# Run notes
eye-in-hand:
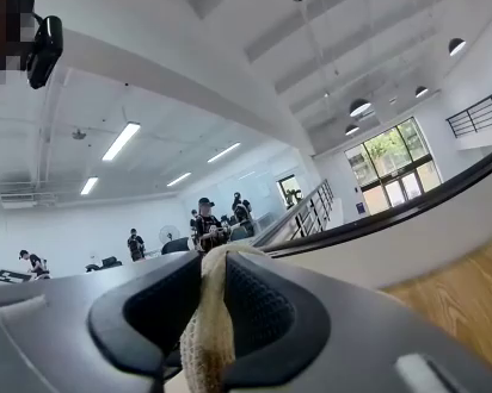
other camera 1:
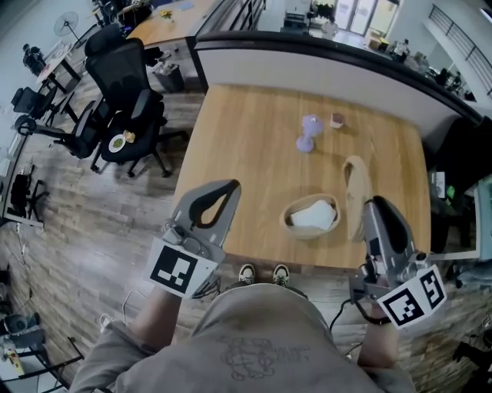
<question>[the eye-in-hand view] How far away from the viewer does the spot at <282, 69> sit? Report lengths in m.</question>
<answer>3.51m</answer>
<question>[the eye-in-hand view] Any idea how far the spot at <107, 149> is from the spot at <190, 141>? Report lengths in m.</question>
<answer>2.91m</answer>
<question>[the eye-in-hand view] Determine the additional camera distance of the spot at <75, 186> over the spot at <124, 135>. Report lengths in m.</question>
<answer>1.89m</answer>
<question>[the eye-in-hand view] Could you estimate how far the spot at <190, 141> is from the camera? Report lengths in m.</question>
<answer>5.11m</answer>
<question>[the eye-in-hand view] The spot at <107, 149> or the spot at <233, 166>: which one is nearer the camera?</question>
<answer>the spot at <107, 149></answer>
